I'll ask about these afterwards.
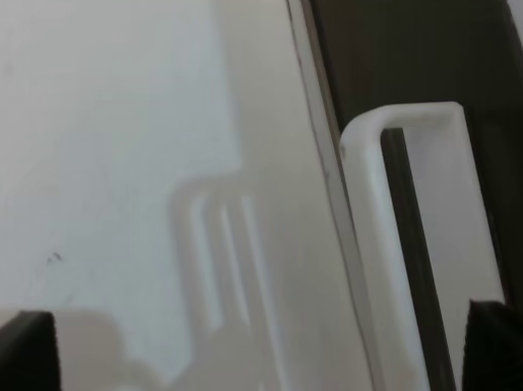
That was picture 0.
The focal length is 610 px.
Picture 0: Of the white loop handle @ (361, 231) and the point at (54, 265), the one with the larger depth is the point at (54, 265).
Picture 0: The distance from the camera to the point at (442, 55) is 158 millimeters.
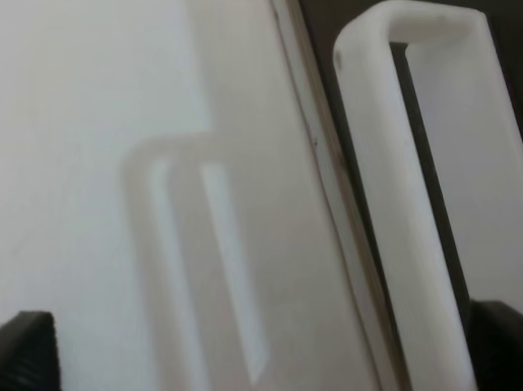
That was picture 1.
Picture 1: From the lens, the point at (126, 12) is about 151 millimeters away.
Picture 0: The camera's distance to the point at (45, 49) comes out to 174 millimeters.
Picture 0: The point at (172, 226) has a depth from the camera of 180 millimeters.
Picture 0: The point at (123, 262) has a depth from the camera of 172 millimeters.
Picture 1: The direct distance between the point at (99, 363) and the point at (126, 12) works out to 84 millimeters.
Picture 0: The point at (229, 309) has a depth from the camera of 182 millimeters.
